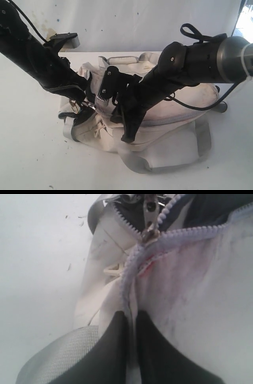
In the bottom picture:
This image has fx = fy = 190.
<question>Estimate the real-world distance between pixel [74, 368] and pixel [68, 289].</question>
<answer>15.1cm</answer>
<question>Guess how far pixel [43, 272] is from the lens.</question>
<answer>20.9cm</answer>
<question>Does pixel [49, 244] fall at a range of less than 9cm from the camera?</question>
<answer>no</answer>
